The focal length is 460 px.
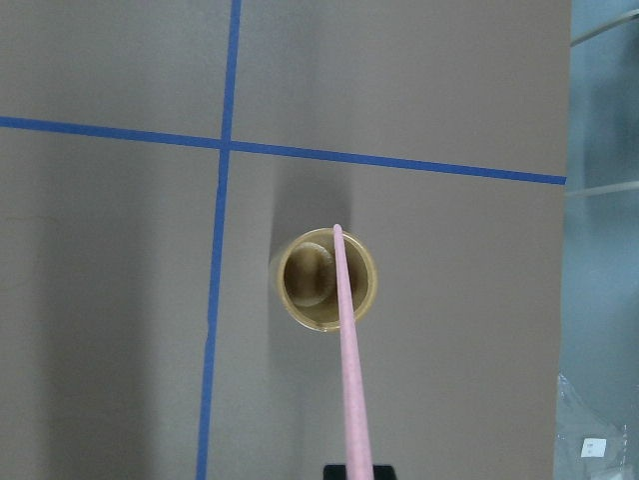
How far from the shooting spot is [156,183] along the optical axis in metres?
0.488

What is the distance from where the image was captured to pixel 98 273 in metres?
0.479

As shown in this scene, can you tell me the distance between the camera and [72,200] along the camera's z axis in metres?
0.476

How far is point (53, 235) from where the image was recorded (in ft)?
1.552

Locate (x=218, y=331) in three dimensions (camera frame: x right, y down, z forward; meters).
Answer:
(-0.110, 0.100, 0.497)

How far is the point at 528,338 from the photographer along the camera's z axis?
0.548 metres

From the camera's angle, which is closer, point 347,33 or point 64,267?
point 64,267

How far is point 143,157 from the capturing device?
1.595 feet

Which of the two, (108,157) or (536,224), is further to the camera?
(536,224)

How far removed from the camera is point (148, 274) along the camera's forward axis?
487 mm

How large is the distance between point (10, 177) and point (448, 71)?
48.7 cm

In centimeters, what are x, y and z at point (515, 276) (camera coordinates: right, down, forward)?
(23.1, 4.5, 54.6)

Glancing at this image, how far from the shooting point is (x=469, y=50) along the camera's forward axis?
0.540 meters

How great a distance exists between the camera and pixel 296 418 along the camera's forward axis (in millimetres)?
509

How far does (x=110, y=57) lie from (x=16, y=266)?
0.235m

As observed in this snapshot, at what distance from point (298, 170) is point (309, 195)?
0.030m

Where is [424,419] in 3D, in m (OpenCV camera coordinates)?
(0.119, 0.208, 0.530)

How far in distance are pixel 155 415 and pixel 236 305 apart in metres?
0.142

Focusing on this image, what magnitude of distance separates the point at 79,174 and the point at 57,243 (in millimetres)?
74

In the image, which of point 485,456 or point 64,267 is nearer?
point 64,267

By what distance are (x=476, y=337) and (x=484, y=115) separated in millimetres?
260
